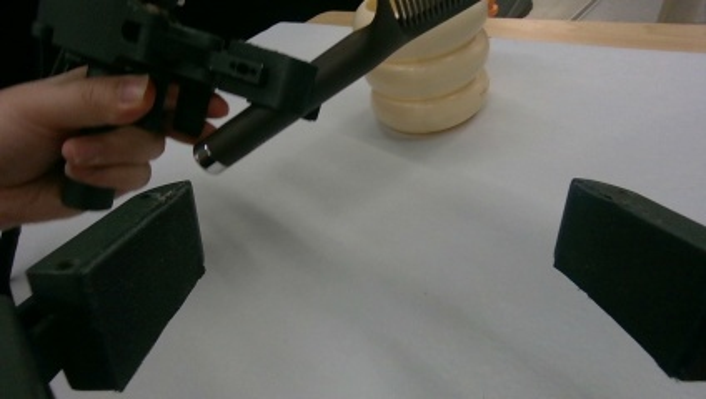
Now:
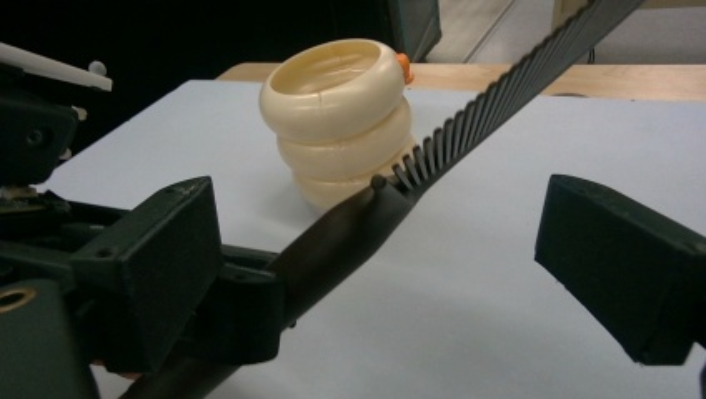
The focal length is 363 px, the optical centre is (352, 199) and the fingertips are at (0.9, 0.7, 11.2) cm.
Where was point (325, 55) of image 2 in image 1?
out of view
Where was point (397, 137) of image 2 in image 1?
[471, 67]
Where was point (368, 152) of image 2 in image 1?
[443, 74]
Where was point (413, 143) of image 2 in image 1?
[487, 78]
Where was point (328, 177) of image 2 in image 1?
[404, 96]
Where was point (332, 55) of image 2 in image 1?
out of view
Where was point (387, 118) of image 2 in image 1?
[465, 46]
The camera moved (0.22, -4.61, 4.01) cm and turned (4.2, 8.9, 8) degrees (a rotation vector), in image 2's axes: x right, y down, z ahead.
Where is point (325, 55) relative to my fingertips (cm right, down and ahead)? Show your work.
Match in image 1: out of view, so can't triangulate
Depth ≈ 28.5 cm
Right of the camera = (x − centre x) × depth ÷ focal length = (325 − 352) × 28.5 ÷ 363 = -2.1 cm
Down from the camera = (y − centre y) × depth ÷ focal length = (55 − 199) × 28.5 ÷ 363 = -11.3 cm
From the fingertips = (right, down, depth) − fingertips = (-2.1, -11.3, 28.5) − (0.9, 0.7, 11.2) = (-3.0, -12.0, 17.3) cm
Between the fingers? no
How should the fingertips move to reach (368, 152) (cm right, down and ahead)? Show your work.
Match in image 1: (443, 74)
Lens distortion: small
Corrected for the turn = (443, 74) rotated by (-4.2, -8.9, -8) degrees = (368, 98)
Parallax in y = 98 − 152 = -54 px
Pixels from centre = 98 − 199 = -101 px
Depth = (focal length × move down − pixels from centre × move ahead) ÷ parallax = (363 × (-4.61) − (-101) × 4.01) ÷ (-54) = (-1673.43 − (-405.01)) ÷ (-54) = -1268.42 ÷ (-54) = 23.5 cm
Right of the camera = (x − centre x) × depth ÷ focal length = (368 − 352) × 23.5 ÷ 363 = 1.0 cm
Down from the camera = (y − centre y) × depth ÷ focal length = (152 − 199) × 23.5 ÷ 363 = -3.0 cm
From the fingertips = (right, down, depth) − fingertips = (1.0, -3.0, 23.5) − (0.9, 0.7, 11.2) = (0.1, -3.7, 12.3) cm
Between the fingers? no
